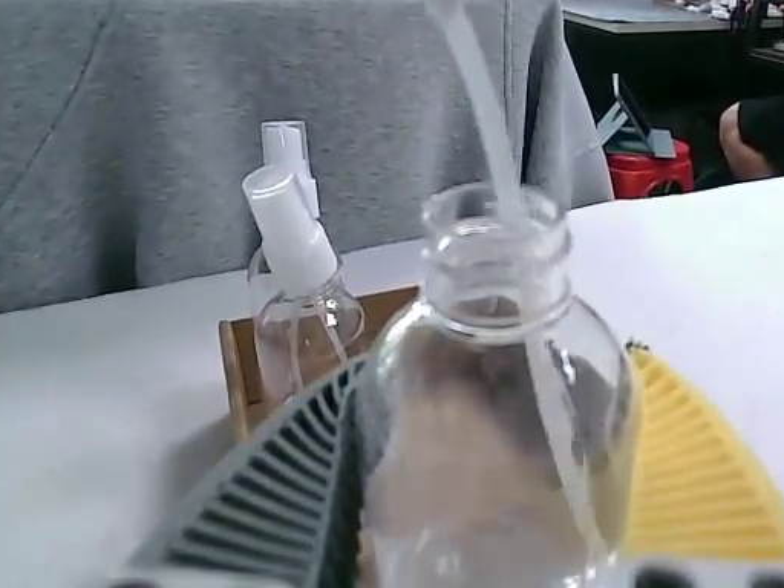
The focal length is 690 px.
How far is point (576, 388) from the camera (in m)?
0.095
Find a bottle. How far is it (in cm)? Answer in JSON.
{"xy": [495, 403], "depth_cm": 9.4}
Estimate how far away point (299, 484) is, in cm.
8.8
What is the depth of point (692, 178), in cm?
147.1
